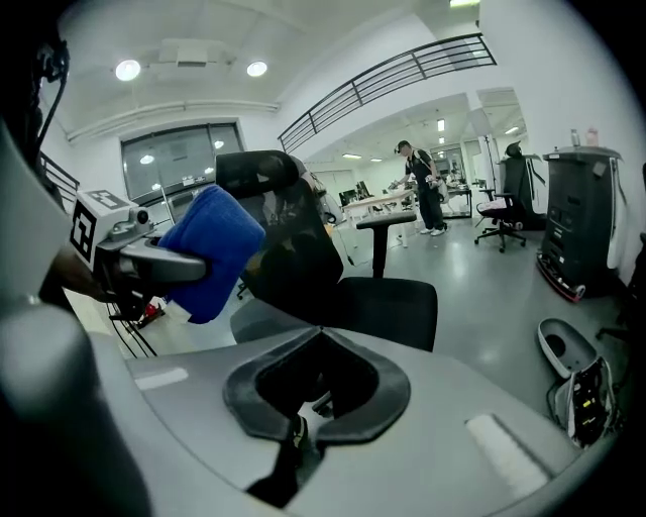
**Estimate the camera's range to the point at column 426, row 207.
1) 214 cm 2) 381 cm**
1

**Taking 22 cm as the threshold, is the point at column 195, row 254 beyond it from the camera?
1) Yes 2) No**
2

**need distance the point at column 427, row 213 to the point at column 225, row 139
1) 1278 cm 2) 583 cm 3) 2799 cm 4) 6134 cm**
2

**Tell me how far into the scene the point at column 227, row 254 sits, measured from the camera.
1) 8 cm 2) 15 cm**
2

**Say the depth of the point at column 427, row 213.
1) 147 cm 2) 323 cm 3) 218 cm 4) 480 cm**
3

**If you measured straight from the point at column 195, row 254 to the point at column 227, row 254 with a ruler, what would you get? [centimeters]**
4 cm.

**Can you tell how far the point at column 202, row 175 is from the camera?
1) 336 cm 2) 176 cm**
1

**Can you tell how far the point at column 203, row 236 is from the camera?
1) 13 cm 2) 28 cm**
1

